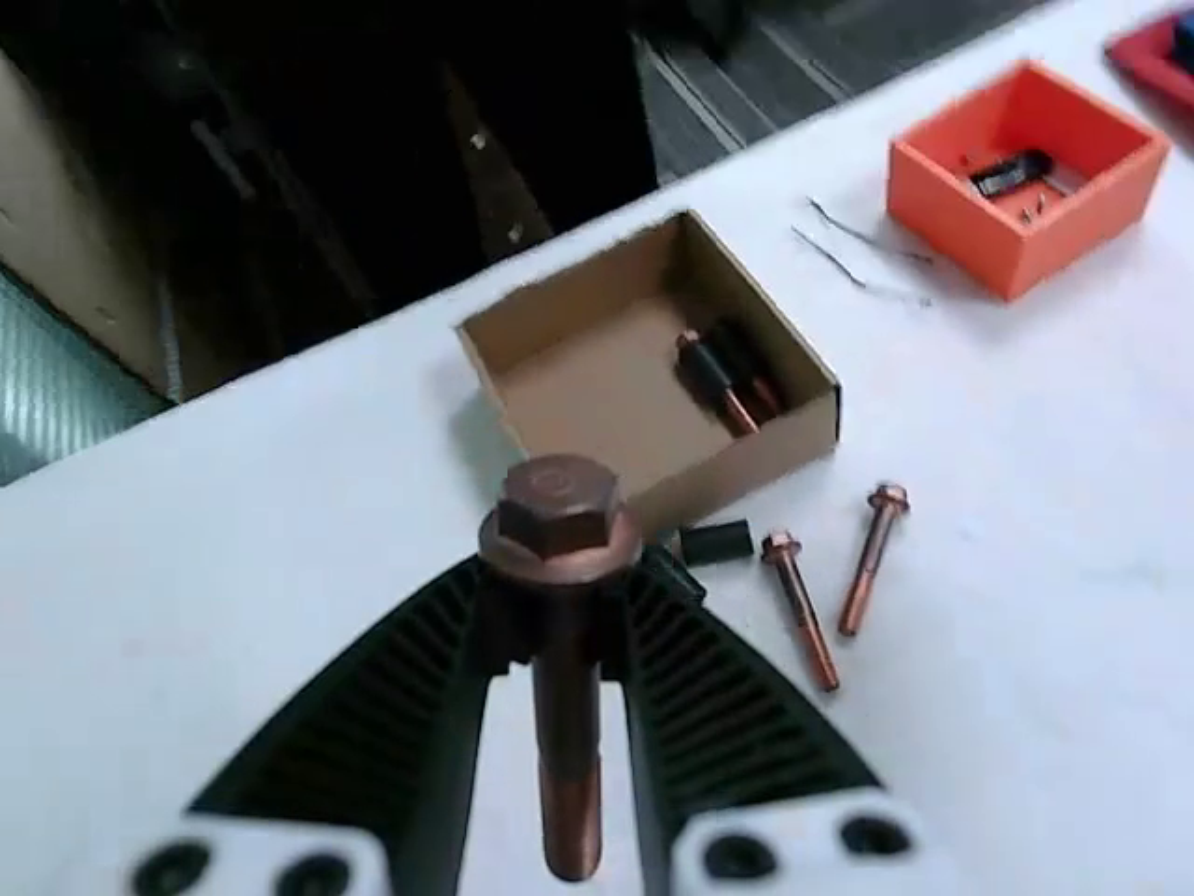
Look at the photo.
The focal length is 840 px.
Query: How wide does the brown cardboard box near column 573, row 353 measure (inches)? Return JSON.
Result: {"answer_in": 6}
